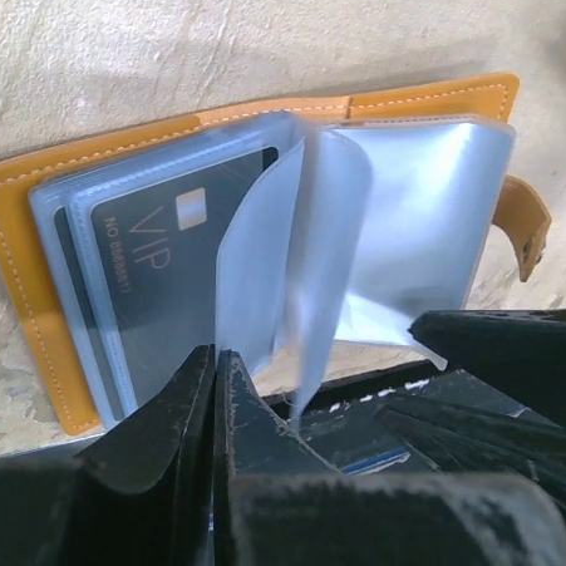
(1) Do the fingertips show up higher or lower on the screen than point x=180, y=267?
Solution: lower
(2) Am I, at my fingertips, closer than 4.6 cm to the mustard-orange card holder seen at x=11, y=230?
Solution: no
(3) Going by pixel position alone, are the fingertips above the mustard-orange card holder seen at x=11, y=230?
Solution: no
